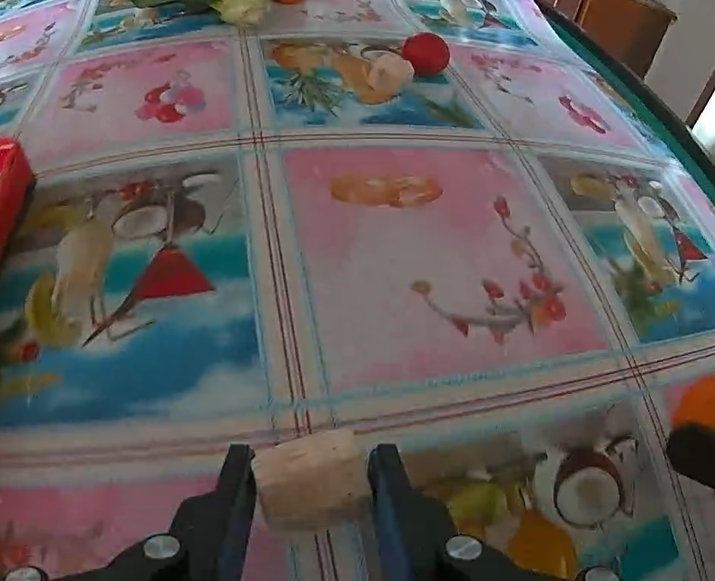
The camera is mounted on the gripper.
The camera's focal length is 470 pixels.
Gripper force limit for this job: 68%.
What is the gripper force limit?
The gripper force limit is 68%.

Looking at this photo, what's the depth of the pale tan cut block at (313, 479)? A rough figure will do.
10 centimetres

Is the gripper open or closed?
Closed around an object.

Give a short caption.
A robot gripper's dark fingers are around a pale tan block above a table covered with a colourful printed cloth.

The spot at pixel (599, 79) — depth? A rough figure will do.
37 centimetres

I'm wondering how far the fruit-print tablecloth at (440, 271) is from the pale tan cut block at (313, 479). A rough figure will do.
11 centimetres

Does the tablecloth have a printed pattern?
Yes, it does.

